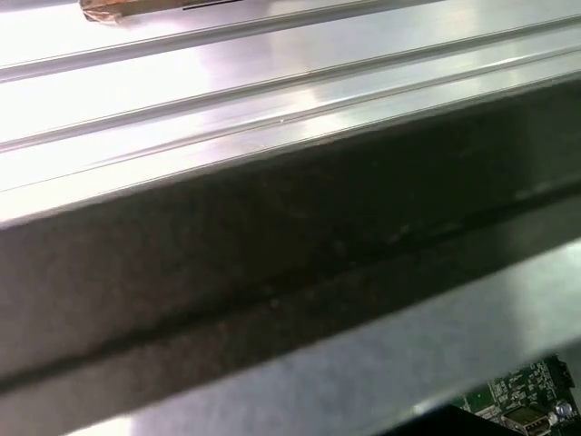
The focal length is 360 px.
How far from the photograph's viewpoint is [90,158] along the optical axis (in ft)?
0.606

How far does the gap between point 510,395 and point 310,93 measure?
0.193 m

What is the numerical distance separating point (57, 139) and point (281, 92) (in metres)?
0.121

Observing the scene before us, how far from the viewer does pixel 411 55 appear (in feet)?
0.727

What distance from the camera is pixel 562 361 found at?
18.8 centimetres

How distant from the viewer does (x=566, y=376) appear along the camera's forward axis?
184 millimetres

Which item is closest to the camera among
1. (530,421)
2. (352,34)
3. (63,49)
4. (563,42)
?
(530,421)

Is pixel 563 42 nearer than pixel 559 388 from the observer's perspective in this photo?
No

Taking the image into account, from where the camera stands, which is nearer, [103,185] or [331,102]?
[103,185]

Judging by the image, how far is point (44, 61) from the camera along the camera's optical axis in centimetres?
18.8

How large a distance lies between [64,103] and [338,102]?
0.148 metres

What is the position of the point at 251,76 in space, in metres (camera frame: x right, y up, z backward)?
(-0.021, 0.082, -0.204)

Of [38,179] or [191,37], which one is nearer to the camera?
[38,179]

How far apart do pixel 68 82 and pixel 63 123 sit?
2.3 centimetres

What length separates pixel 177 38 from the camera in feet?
0.660

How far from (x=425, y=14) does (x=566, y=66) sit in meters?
0.106

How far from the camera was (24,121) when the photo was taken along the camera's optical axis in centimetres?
18.2

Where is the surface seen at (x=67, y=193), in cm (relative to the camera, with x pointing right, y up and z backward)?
(-11.1, 1.4, -18.0)

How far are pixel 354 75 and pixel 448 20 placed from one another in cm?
7.8

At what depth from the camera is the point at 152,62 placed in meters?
0.197

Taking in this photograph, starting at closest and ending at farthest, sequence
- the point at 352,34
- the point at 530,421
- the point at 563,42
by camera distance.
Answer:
1. the point at 530,421
2. the point at 352,34
3. the point at 563,42

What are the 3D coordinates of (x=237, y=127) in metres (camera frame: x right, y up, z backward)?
(-0.028, 0.052, -0.199)

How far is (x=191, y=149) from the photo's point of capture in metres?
0.193
